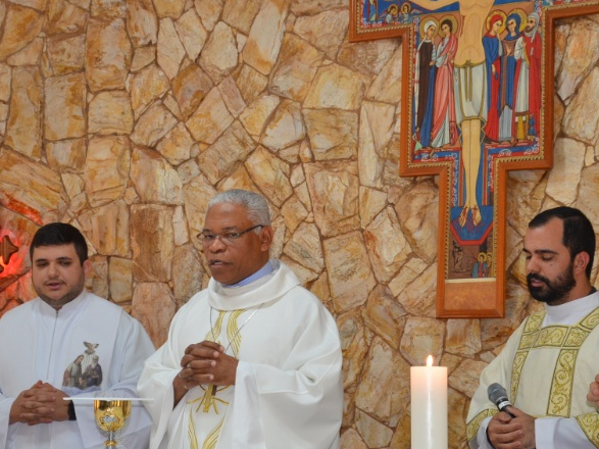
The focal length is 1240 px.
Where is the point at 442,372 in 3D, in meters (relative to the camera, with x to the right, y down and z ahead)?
(0.29, 0.30, 2.51)

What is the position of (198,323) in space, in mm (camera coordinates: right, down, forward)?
(-485, 478, 5990)

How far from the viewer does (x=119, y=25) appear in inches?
296

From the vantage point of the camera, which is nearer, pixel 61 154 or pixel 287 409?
pixel 287 409

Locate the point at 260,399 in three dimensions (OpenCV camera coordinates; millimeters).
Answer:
(-165, 744, 5295)

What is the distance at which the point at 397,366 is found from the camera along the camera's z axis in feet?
20.9

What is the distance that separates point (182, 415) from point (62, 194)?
235cm

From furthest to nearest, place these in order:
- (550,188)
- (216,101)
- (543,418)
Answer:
(216,101) > (550,188) > (543,418)

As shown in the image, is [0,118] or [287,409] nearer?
[287,409]

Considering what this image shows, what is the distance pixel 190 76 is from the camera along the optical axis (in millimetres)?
7247

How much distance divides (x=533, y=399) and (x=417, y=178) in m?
1.54

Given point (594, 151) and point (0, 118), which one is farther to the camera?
point (0, 118)

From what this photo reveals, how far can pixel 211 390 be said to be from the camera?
5.59 meters

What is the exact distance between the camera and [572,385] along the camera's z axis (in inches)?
205

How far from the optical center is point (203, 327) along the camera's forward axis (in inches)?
235

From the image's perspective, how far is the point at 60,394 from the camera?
6295 mm

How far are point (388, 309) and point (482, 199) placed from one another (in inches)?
30.6

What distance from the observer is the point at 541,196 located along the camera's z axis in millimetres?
6081

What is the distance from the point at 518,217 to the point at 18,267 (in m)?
3.19

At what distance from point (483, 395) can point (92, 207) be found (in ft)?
9.73

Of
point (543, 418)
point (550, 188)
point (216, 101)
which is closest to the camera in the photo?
point (543, 418)

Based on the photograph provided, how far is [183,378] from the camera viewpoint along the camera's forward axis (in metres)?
5.37

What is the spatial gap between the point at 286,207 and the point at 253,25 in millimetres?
1086
